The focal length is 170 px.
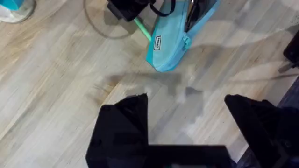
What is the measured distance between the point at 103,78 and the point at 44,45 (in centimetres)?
16.6

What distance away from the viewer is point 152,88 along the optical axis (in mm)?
425

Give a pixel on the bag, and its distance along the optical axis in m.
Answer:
(168, 42), 0.355 m

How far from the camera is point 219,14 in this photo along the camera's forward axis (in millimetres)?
439

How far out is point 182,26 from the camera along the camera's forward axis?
1.091 feet

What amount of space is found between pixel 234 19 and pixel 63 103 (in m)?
0.48

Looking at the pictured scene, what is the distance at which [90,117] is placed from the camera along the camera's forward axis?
41.7 centimetres

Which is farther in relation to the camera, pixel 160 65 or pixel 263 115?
pixel 160 65

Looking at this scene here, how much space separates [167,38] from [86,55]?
0.671 ft

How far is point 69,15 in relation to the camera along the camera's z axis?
0.42 m

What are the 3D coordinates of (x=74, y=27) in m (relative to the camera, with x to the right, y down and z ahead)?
(-0.184, -0.144, 0.423)

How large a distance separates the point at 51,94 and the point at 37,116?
0.200 ft

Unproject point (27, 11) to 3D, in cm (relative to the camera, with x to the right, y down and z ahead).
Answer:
(-29.2, -18.0, 41.1)

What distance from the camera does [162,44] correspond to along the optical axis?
37.2 centimetres

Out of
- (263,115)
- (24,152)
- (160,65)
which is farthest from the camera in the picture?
(24,152)

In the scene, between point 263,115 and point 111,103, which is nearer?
point 263,115

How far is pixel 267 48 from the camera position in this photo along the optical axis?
1.446 feet

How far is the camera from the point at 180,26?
334 mm
